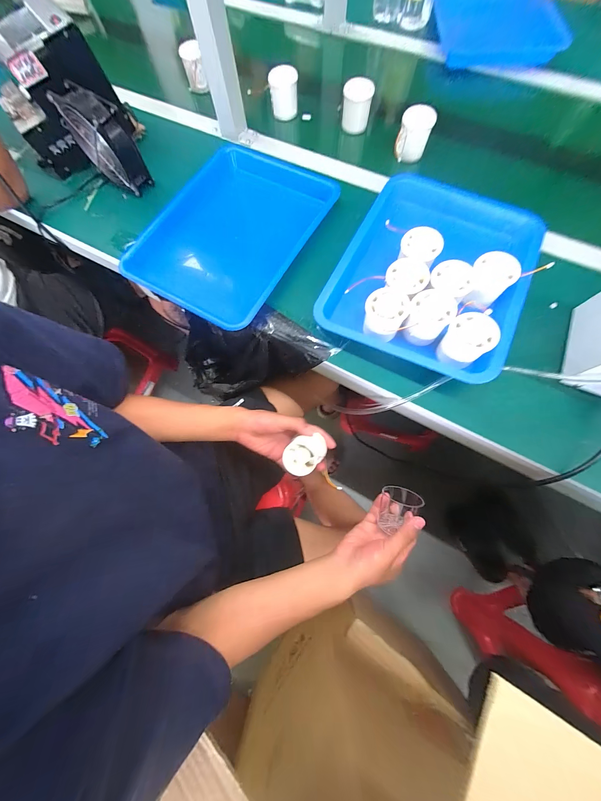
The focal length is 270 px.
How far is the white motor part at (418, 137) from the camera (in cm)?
50.0
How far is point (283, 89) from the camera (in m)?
0.53
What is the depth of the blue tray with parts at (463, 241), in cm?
40.5
